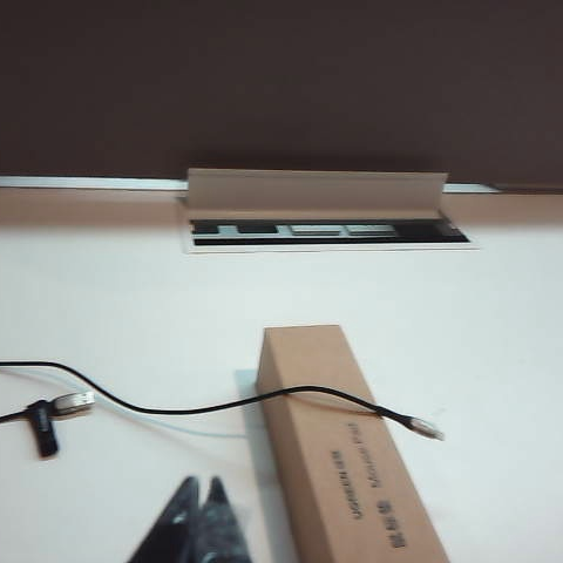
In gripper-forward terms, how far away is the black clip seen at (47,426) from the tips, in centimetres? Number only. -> 23.1
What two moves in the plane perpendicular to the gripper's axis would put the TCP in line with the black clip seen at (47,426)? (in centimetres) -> left: 14.8 and down: 20.7
